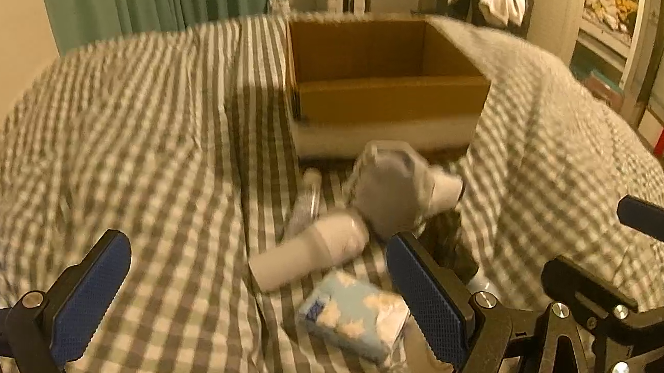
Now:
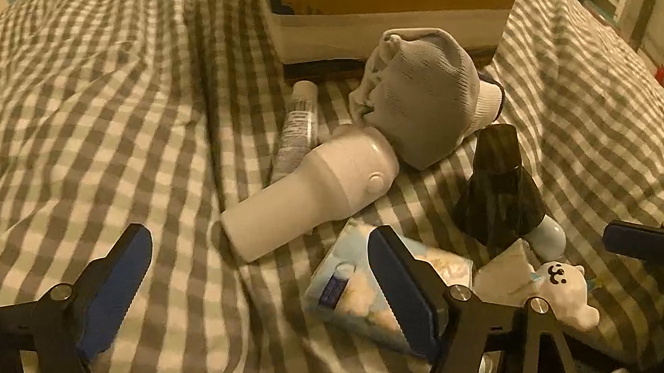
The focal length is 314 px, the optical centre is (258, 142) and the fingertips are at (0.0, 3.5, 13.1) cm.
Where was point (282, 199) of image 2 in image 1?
[288, 253]
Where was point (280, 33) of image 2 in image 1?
[298, 136]
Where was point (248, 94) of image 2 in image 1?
[271, 176]
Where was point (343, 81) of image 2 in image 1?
[343, 171]
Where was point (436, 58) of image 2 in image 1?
[397, 167]
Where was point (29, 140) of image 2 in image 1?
[115, 192]
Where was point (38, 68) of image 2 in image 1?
[111, 133]
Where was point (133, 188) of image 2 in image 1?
[197, 236]
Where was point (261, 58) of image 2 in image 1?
[282, 148]
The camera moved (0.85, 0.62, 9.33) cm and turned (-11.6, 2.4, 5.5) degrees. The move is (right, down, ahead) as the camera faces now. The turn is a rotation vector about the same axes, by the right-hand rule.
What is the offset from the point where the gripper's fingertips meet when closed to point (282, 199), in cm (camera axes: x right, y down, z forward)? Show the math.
In image 1: (288, 253)
Lens distortion: too large to triangulate
Depth ≈ 16.3 cm
Right of the camera = (x − centre x) × depth ÷ focal length = (282 − 258) × 16.3 ÷ 314 = 1.2 cm
Down from the camera = (y − centre y) × depth ÷ focal length = (199 − 142) × 16.3 ÷ 314 = 3.0 cm
Offset = (right, down, depth) − fingertips = (1.2, 3.0, 16.3) − (0.0, 3.5, 13.1) = (1.2, -0.5, 3.2) cm
If I closed now, would that point be between the fingertips? no
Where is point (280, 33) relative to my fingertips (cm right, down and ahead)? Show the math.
In image 1: (298, 136)
Lens distortion: too large to triangulate
Depth ≈ 21.4 cm
Right of the camera ≈ 1.6 cm
Down from the camera ≈ -7.8 cm
Offset = (right, down, depth) − fingertips = (1.6, -7.8, 21.4) − (0.0, 3.5, 13.1) = (1.6, -11.3, 8.3) cm
If I closed now, would that point be between the fingertips? no
